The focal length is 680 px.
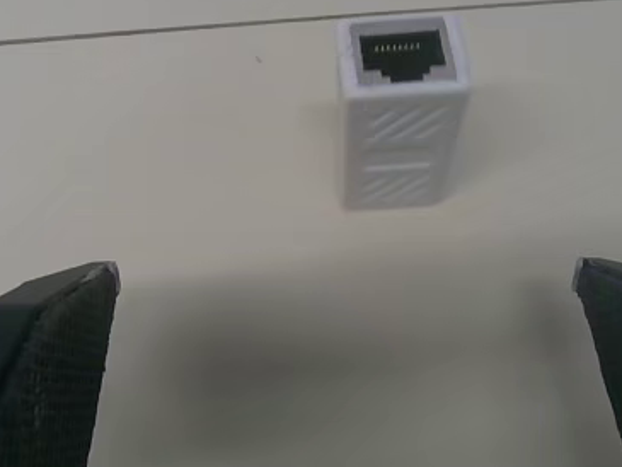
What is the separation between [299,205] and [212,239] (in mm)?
18

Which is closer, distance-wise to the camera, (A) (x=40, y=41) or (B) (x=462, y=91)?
(B) (x=462, y=91)

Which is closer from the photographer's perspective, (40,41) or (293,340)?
(293,340)

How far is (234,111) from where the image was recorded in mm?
142

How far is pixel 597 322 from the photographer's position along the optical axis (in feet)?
0.31

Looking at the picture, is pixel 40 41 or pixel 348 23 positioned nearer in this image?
pixel 348 23

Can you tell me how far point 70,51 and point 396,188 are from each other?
82mm

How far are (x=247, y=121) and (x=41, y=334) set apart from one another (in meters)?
0.08

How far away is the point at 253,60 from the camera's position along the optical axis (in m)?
0.15

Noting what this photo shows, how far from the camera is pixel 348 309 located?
11.9 cm

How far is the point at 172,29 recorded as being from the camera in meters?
0.15

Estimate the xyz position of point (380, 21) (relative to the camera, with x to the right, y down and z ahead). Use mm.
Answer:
(11, -35, 110)

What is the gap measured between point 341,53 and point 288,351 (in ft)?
0.17

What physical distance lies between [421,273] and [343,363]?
0.073ft

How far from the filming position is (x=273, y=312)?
0.388 feet

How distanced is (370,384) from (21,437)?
0.195 feet

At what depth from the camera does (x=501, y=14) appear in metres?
0.15

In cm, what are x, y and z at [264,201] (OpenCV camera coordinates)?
(-0.9, -0.6, 13.0)

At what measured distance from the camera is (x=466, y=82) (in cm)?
10.4

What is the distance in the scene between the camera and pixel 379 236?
4.97 inches

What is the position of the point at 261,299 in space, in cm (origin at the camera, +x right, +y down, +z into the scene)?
(-0.9, 1.2, 12.0)
